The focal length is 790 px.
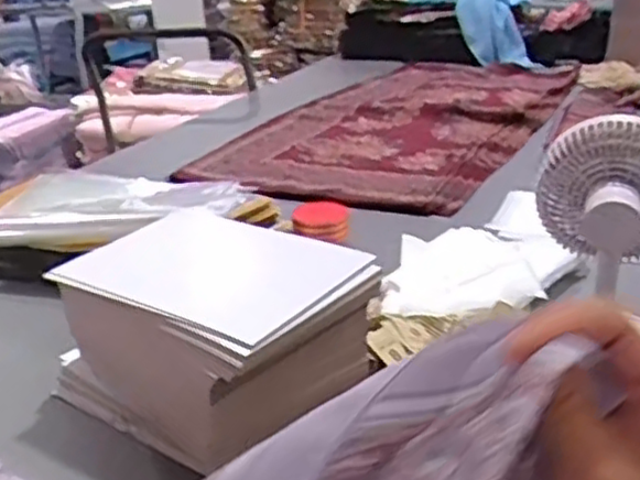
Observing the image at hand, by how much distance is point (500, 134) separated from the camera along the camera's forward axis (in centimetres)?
167.1

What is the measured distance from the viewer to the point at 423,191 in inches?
54.18

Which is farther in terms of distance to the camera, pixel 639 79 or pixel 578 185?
pixel 639 79

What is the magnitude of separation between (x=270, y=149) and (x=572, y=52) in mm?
1193

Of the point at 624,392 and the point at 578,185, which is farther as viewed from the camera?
the point at 578,185

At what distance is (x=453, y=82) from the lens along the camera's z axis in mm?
2096

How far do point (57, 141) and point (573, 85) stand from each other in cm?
171.8

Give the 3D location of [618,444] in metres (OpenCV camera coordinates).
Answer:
(0.106, 0.072, 0.278)

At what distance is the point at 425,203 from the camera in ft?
4.344

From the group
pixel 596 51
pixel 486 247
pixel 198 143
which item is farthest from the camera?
pixel 596 51

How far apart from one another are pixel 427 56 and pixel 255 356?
1.893 m

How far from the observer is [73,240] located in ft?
3.657

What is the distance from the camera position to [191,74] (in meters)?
2.499

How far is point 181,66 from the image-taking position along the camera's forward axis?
2558mm

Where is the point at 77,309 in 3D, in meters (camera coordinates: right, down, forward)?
(-0.250, 0.072, 0.810)

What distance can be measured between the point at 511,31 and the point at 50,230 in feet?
4.940

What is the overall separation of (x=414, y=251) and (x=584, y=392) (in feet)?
2.650

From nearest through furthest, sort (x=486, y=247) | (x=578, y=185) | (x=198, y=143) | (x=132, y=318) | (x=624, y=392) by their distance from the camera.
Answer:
(x=624, y=392)
(x=132, y=318)
(x=578, y=185)
(x=486, y=247)
(x=198, y=143)

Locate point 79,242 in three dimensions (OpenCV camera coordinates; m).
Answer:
(-0.341, 0.004, 1.118)

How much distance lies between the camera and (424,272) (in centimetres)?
107.6

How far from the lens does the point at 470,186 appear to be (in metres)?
1.375

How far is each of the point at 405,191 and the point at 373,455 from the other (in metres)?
1.091
